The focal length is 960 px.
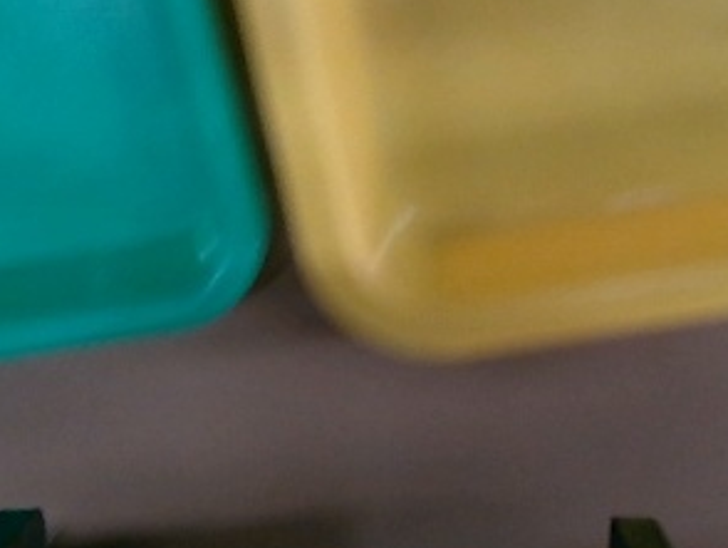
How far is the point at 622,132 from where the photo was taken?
0.852 feet

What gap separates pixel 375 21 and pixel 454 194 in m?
0.053

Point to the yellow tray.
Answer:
(595, 216)

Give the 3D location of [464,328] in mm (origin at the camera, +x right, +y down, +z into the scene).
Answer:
(27, 14, 259)

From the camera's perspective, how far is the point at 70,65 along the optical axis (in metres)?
0.265

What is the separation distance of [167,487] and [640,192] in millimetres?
174

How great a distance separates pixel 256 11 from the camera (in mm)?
230

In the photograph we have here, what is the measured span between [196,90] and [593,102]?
0.349ft

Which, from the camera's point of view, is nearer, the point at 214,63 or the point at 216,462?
the point at 214,63

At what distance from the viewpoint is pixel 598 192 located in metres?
0.267

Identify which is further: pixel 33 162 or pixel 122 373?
pixel 122 373

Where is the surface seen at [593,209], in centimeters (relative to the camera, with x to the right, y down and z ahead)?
(6.5, -1.9, 26.9)

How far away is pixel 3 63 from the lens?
26.7 cm

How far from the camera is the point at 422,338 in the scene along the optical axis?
260 millimetres

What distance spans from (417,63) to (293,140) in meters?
0.043

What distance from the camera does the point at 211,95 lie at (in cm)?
24.5

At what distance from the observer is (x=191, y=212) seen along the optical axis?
0.277m

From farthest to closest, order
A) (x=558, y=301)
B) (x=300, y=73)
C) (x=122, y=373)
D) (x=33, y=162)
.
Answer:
(x=122, y=373), (x=33, y=162), (x=558, y=301), (x=300, y=73)
